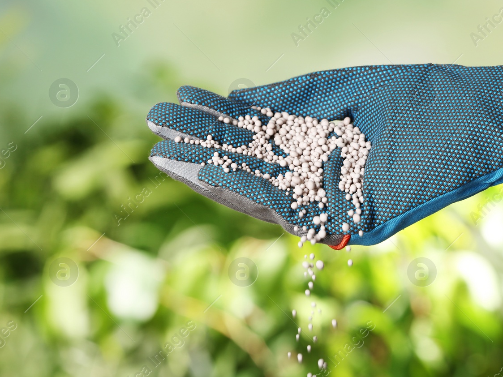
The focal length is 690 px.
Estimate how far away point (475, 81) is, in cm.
36.7
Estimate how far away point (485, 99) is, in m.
0.358
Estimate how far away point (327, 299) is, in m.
0.498
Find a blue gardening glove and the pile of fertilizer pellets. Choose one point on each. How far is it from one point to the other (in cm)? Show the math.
Blue gardening glove: pixel (402, 131), depth ≈ 36.2 cm
Pile of fertilizer pellets: pixel (300, 161), depth ≈ 36.9 cm
Gap in the image plane ≈ 5.6 cm
Depth gap = 36.9 - 36.2 = 0.7 cm
Total distance = sqrt(gap in the image plane^2 + depth gap^2) = sqrt(5.6^2 + 0.7^2) = 5.6 cm
